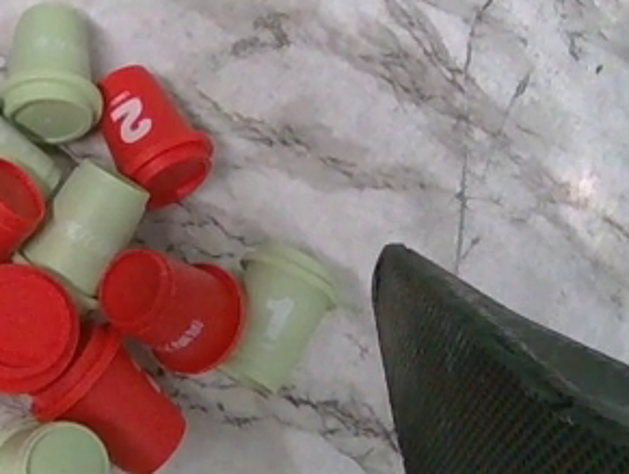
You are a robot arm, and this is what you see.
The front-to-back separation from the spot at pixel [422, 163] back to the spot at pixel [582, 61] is 6 cm.
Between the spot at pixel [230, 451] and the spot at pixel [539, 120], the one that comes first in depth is the spot at pixel [230, 451].
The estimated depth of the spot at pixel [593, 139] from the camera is 41 cm.
